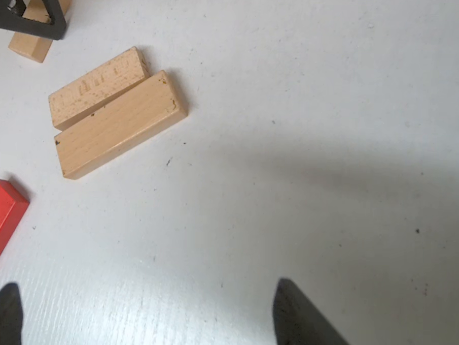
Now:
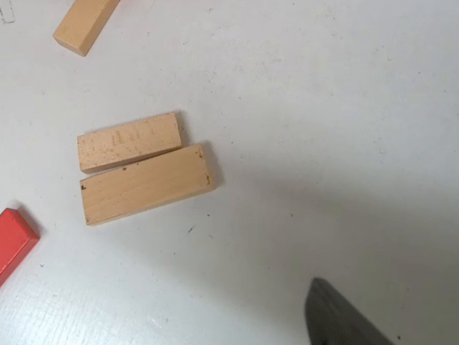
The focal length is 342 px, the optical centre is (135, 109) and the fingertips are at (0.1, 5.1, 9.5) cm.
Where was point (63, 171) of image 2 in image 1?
[43, 134]
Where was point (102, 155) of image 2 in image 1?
[71, 107]
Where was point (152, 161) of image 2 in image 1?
[118, 100]
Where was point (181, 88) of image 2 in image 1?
[144, 24]
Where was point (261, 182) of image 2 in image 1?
[236, 95]
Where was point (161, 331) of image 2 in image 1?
[150, 271]
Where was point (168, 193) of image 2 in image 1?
[137, 128]
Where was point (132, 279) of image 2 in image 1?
[116, 223]
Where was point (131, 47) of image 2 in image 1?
[94, 0]
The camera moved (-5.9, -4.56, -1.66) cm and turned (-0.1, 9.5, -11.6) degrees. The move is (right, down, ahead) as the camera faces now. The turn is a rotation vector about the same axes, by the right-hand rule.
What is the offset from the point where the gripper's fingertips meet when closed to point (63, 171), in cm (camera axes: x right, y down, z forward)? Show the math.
Same point in image 1: (43, 134)
Lens distortion: small
Corrected for the turn = (43, 134) rotated by (0.1, -9.5, 11.6) degrees = (-24, 109)
Parallax in x = -24 - 63 = -87 px
Pixels from centre = -24 - 135 = -159 px
Depth = (focal length * move right - pixels from centre * move ahead) / parallax = (342 * (-5.9) - (-159) * (-1.66)) / (-87) = (-2017.8 - 263.94) / (-87) = -2281.74 / (-87) = 26.2 cm
Right of the camera ~ -5.5 cm
Down from the camera ~ 4.4 cm
From the fingertips = (right, down, depth) - fingertips = (-5.5, 4.4, 26.2) - (0.1, 5.1, 9.5) = (-5.6, -0.7, 16.7) cm
Between the fingers? no
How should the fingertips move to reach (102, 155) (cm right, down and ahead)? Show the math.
Same point in image 1: (71, 107)
Lens distortion: small
Corrected for the turn = (71, 107) rotated by (0.1, -9.5, 11.6) degrees = (12, 87)
Parallax in x = 12 - 102 = -90 px
Pixels from centre = 12 - 135 = -123 px
Depth = (focal length * move right - pixels from centre * move ahead) / parallax = (342 * (-5.9) - (-123) * (-1.66)) / (-90) = (-2017.8 - 204.18) / (-90) = -2221.98 / (-90) = 24.7 cm
Right of the camera ~ -2.4 cm
Down from the camera ~ 3.0 cm
From the fingertips = (right, down, depth) - fingertips = (-2.4, 3.0, 24.7) - (0.1, 5.1, 9.5) = (-2.5, -2.1, 15.2) cm
Between the fingers? no
